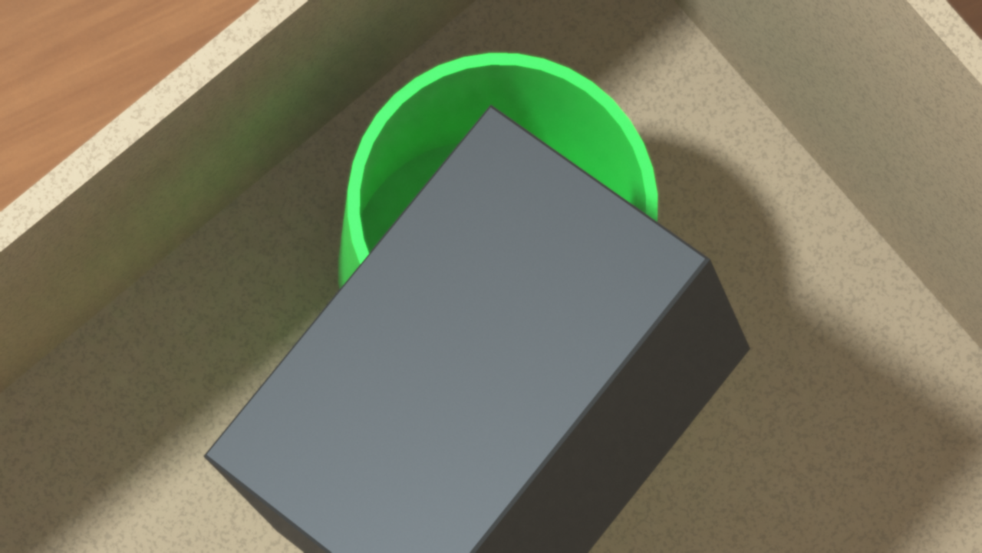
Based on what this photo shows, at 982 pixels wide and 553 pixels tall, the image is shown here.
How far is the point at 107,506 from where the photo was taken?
3.293ft

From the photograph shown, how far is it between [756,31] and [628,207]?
0.528 feet

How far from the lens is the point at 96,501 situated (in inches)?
39.52

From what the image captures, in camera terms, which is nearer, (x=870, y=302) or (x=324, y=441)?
(x=324, y=441)

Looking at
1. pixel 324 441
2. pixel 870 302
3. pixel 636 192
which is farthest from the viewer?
pixel 870 302

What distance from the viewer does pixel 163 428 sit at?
3.308 ft

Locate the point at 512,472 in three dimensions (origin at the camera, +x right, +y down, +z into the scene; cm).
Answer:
(0.5, 4.5, 83.0)

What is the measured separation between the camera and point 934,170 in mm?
947

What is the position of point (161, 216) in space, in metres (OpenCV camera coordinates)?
(-0.087, -0.016, 0.959)

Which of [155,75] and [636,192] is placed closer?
[636,192]

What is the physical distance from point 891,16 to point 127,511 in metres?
0.264

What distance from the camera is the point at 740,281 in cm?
102.7

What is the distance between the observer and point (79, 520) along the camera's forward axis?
1.002 metres

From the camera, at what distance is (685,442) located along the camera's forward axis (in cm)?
101.8

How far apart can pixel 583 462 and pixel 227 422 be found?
0.186 metres

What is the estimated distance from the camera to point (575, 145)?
3.241 feet

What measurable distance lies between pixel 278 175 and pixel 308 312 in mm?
40

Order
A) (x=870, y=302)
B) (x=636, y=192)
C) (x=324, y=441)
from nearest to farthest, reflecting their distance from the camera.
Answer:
(x=324, y=441) < (x=636, y=192) < (x=870, y=302)

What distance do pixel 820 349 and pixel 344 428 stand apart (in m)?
0.223

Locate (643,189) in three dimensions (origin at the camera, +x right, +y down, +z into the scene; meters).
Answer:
(0.039, -0.022, 0.932)

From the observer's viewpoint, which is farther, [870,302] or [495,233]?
[870,302]

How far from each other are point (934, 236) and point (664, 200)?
8.3 cm

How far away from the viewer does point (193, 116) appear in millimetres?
878
